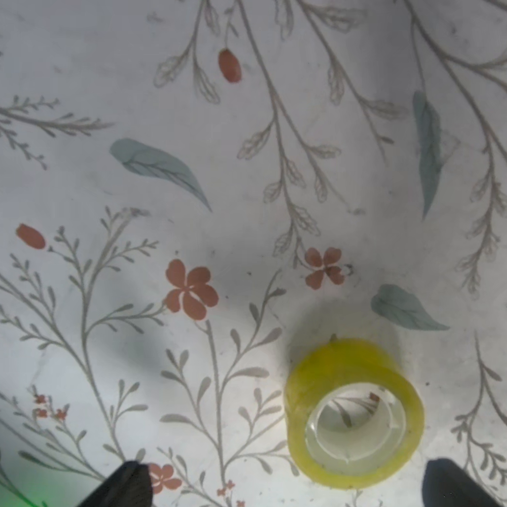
How far must I translate sideways so my jaws align with the yellow roll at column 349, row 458? Roughly is fine. Answer: right by 24 mm
What is the forward (approach-axis) distance from the jaw tips to the yellow roll? Roughly is fine. Answer: 18 mm
